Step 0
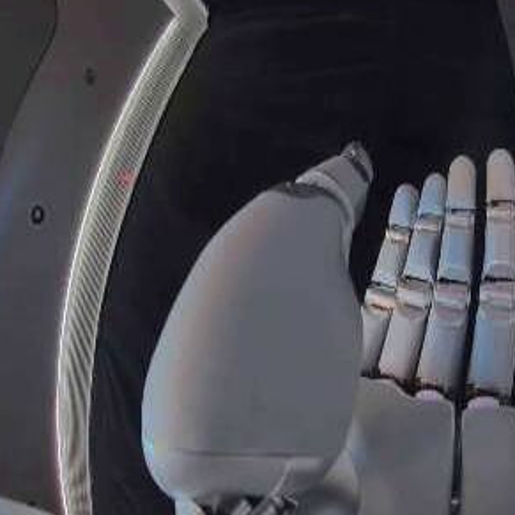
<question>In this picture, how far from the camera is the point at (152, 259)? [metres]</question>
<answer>approx. 1.015 metres</answer>
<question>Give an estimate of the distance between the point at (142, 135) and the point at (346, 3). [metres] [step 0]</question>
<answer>approx. 1.212 metres</answer>
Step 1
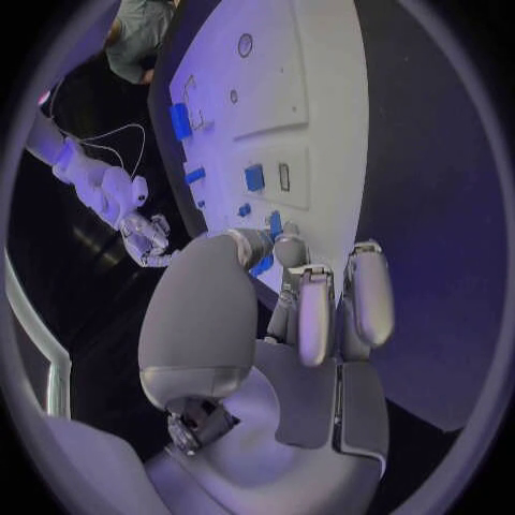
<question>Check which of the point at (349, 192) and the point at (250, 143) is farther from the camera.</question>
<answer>the point at (250, 143)</answer>
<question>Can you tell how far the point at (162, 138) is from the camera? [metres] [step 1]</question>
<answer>approx. 0.373 metres</answer>
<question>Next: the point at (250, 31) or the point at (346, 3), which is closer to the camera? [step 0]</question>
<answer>the point at (346, 3)</answer>
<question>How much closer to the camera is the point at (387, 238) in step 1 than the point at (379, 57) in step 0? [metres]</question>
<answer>0.522 metres</answer>
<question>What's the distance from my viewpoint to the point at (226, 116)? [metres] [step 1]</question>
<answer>approx. 0.153 metres</answer>
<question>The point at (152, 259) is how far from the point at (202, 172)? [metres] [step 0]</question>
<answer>approx. 0.361 metres</answer>
